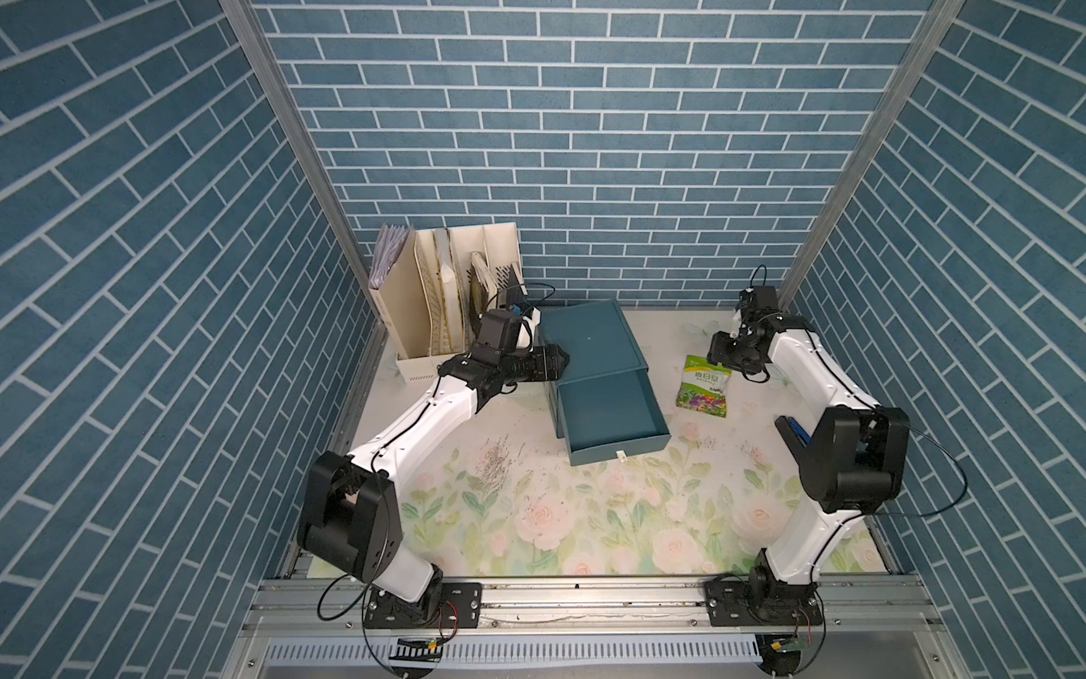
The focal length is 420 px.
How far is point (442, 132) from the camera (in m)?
0.886
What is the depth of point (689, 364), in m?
1.108
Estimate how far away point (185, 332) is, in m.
0.617
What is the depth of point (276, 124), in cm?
82.6
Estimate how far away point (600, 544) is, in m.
0.826
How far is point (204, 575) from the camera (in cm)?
64.9
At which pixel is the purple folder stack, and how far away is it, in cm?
(392, 239), 95.6 cm
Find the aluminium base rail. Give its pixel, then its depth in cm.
(527, 628), 73.6 cm
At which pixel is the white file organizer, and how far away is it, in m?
(426, 295), 1.041 m
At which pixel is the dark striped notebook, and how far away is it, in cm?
(505, 275), 117.5 cm
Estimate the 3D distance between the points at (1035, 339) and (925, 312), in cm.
19.2
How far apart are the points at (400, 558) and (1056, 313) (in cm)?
94.1
